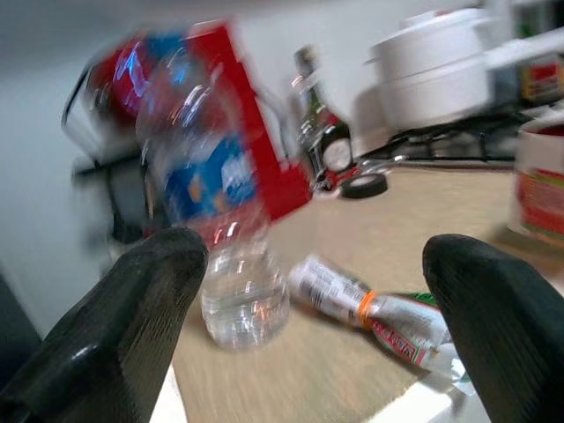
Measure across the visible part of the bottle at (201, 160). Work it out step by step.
True span ≈ 19.8 cm
Endpoints: (166, 61), (266, 340)
Span in the image = √((266 - 166)² + (340 - 61)²) = 296 px
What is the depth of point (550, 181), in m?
0.229
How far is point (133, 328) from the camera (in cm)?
6.1
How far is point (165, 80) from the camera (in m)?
0.222
